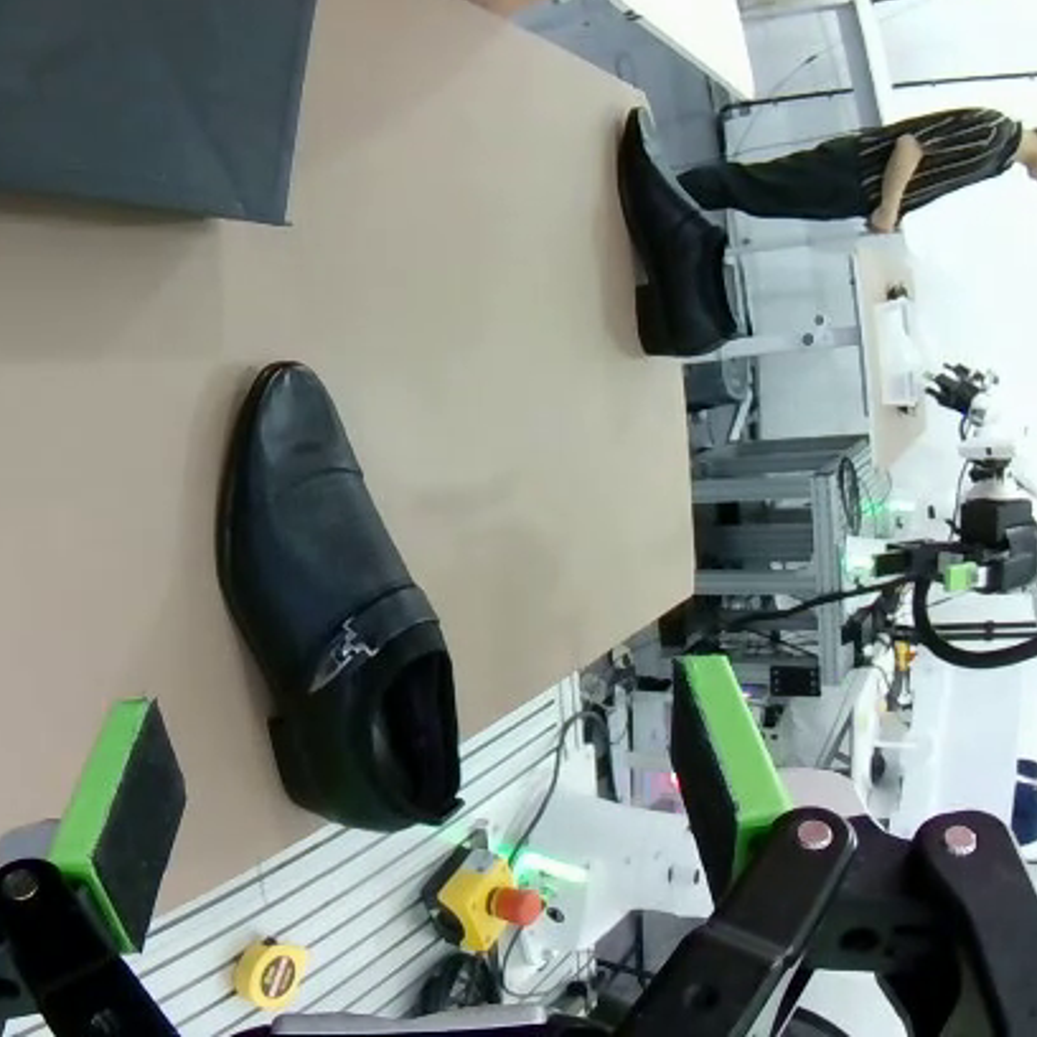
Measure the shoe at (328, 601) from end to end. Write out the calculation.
Real span ≈ 26.2 cm
Edge pixels: (257, 378), (400, 826)
Span in the image = √((400 - 257)² + (826 - 378)²) = 470 px
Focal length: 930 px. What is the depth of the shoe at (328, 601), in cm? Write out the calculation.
Depth = focal length · real span / span in the image = 930 · 26.2 / 470 = 51.8 cm
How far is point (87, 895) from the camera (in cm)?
10.2
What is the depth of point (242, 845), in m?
0.50
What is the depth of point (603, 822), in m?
0.94
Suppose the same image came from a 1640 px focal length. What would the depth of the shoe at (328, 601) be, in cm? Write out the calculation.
Depth = focal length · real span / span in the image = 1640 · 26.2 / 470 = 91.4 cm
